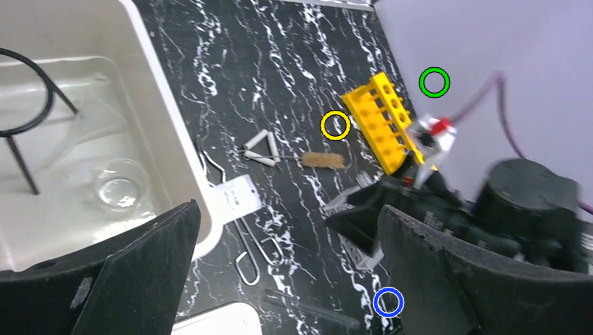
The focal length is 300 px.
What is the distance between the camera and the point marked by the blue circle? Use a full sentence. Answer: The camera is separated from the point marked by the blue circle by 57.5 cm.
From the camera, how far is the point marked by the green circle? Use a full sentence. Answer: The camera is separated from the point marked by the green circle by 76.6 cm.
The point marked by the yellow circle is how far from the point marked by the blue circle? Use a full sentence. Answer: A straight line from the point marked by the blue circle to the point marked by the yellow circle would be 36.0 cm long.
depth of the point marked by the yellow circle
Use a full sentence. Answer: The range from the camera to the point marked by the yellow circle is 62.4 cm.
